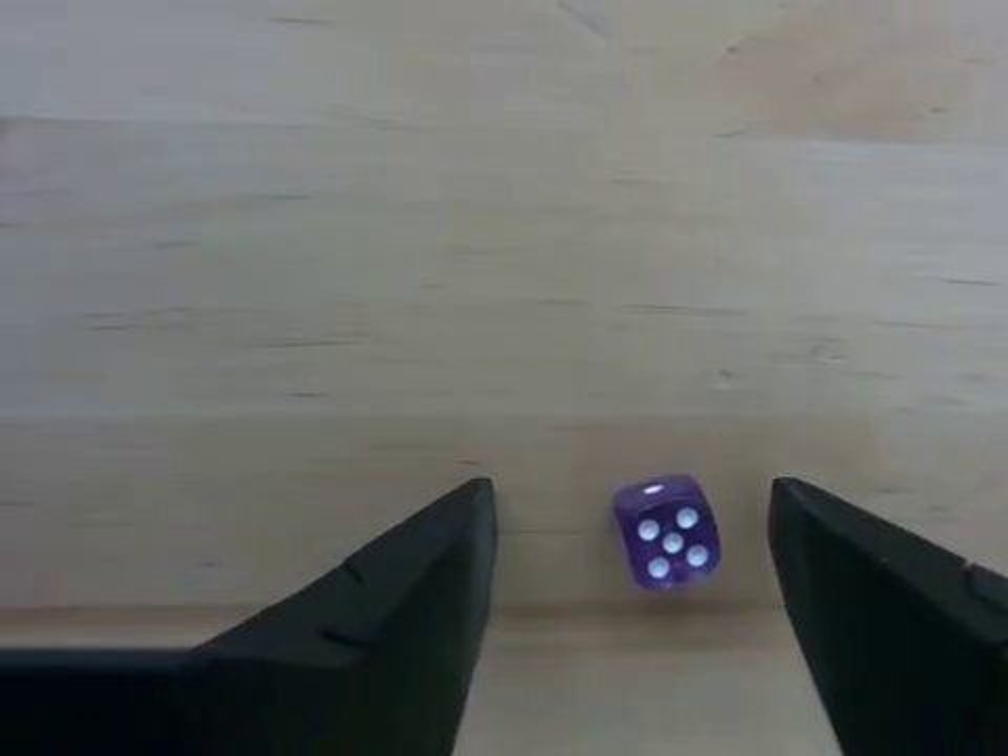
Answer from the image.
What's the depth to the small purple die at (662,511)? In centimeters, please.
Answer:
10.5 cm
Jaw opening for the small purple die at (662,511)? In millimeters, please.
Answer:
14 mm
